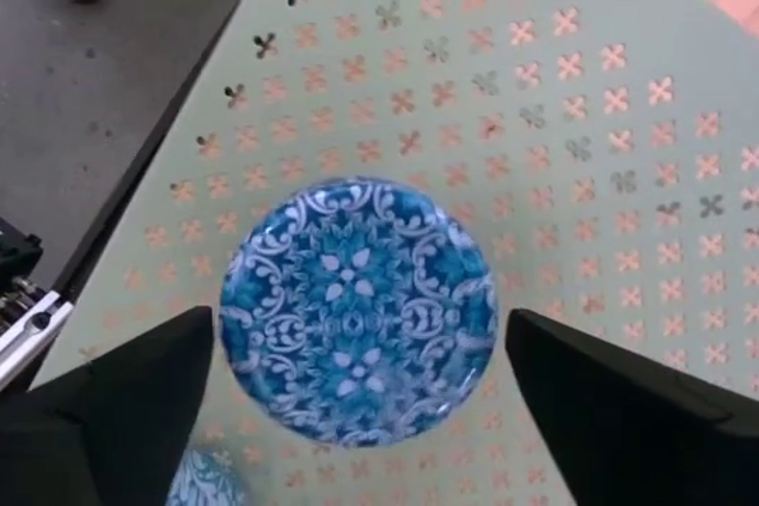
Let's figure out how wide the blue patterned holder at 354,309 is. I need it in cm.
~5.7 cm
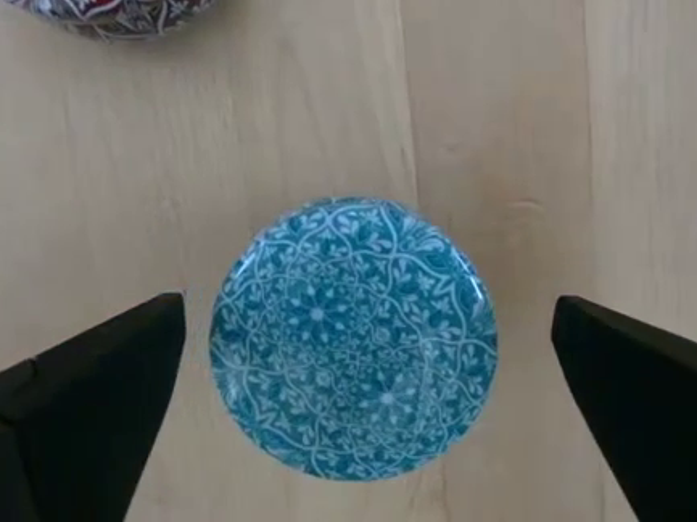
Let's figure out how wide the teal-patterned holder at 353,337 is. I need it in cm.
~5.8 cm
